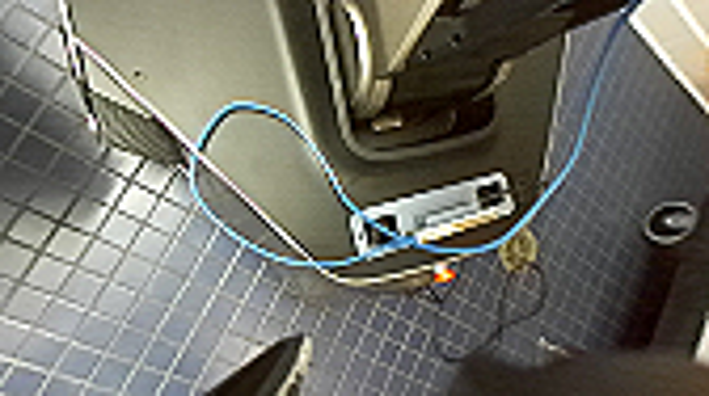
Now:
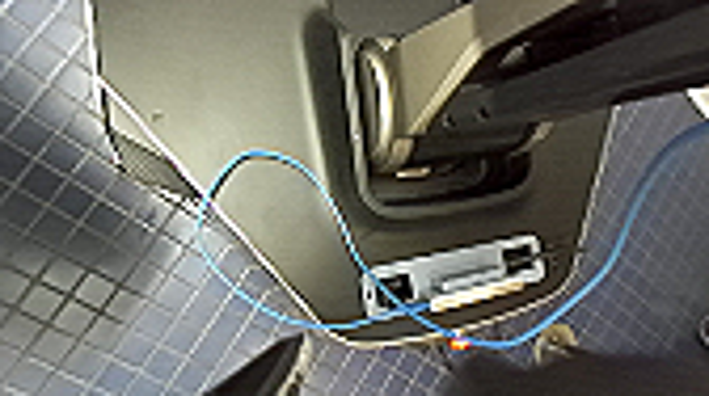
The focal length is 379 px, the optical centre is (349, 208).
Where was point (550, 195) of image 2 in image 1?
[514, 136]
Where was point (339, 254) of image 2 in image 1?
[328, 199]
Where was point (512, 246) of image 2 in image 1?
[484, 184]
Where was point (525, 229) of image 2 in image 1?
[494, 167]
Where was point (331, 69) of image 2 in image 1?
[306, 19]
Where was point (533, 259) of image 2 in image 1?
[503, 194]
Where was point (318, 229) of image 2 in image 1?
[306, 176]
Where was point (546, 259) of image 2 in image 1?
[514, 194]
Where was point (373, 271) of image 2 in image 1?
[364, 212]
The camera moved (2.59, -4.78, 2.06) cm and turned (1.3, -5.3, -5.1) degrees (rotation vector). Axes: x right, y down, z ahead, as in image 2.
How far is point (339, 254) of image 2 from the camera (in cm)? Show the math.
In image 1: (328, 199)
Lens distortion: small
Corrected for the turn = (328, 199) rotated by (-1.3, 5.3, 5.1) degrees = (364, 207)
Shift in y = 207 - 254 = -47 px
Pixels from centre = 207 - 208 = -1 px
Depth = (focal length * move down - pixels from centre * move ahead) / shift = (379 * (-4.78) - (-1) * 2.06) / (-47) = (-1811.62 - (-2.06)) / (-47) = -1809.56 / (-47) = 38.5 cm
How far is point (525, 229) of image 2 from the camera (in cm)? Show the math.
In image 1: (494, 167)
Lens distortion: small
Corrected for the turn = (494, 167) rotated by (-1.3, 5.3, 5.1) degrees = (538, 189)
Shift in y = 189 - 229 = -40 px
Pixels from centre = 189 - 208 = -19 px
Depth = (focal length * move down - pixels from centre * move ahead) / shift = (379 * (-4.78) - (-19) * 2.06) / (-40) = (-1811.62 - (-39.14)) / (-40) = -1772.48 / (-40) = 44.3 cm
